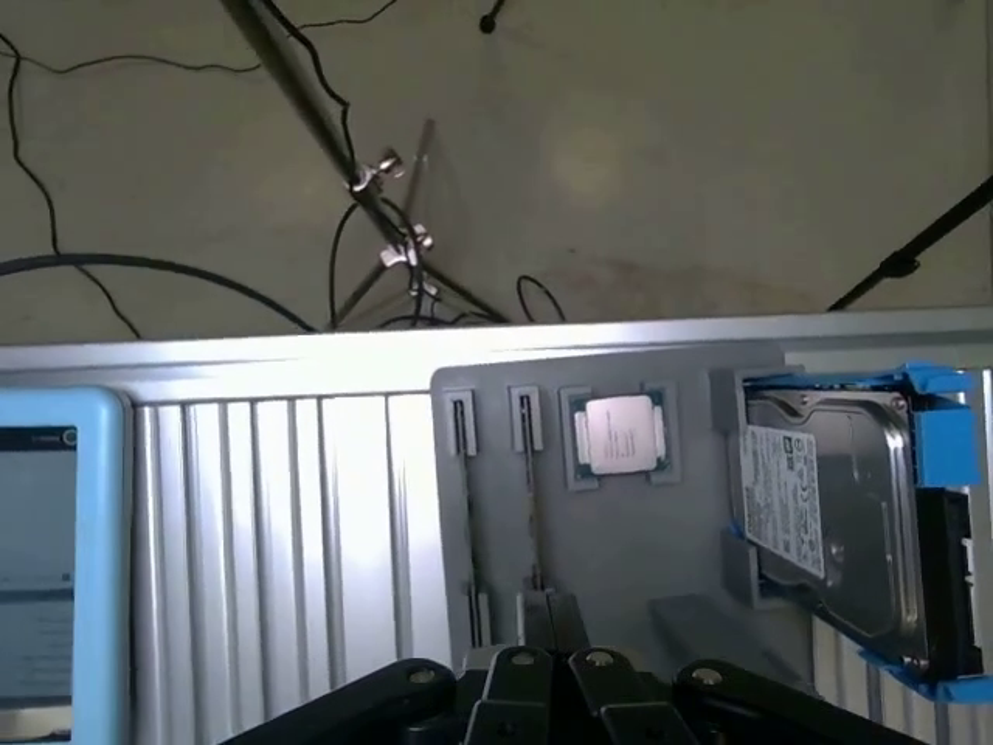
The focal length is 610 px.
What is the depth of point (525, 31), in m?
1.244
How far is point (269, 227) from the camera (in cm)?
122.4
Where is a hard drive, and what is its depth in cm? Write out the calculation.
Pixel: (894, 596)
Endpoints: (846, 389), (866, 649)
Apparent size = √((866 − 846)² + (649 − 389)²) = 261 px
Actual size ≈ 10.0 cm
Depth = focal length × actual size ÷ apparent size = 610 × 10.0 ÷ 261 = 23.4 cm
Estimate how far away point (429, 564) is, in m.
0.359
